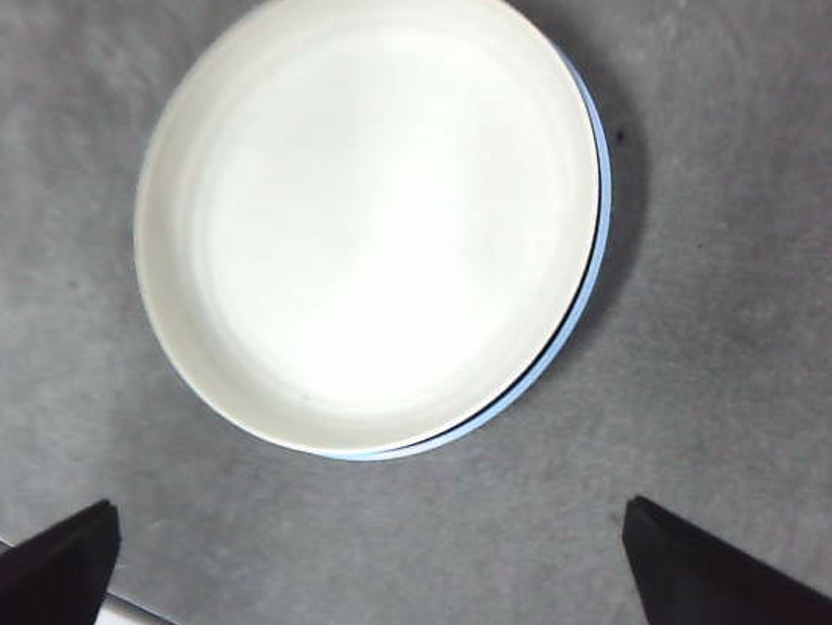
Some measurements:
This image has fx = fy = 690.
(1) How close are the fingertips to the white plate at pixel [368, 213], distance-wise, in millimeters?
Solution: 212 mm
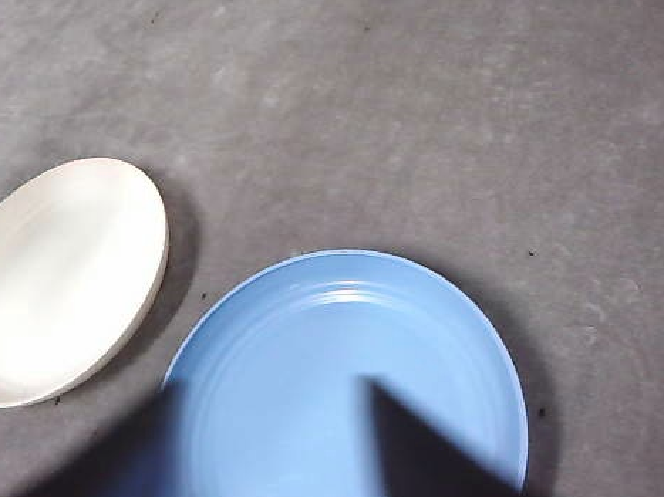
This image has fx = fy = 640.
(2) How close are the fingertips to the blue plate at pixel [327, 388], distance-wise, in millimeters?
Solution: 236 mm
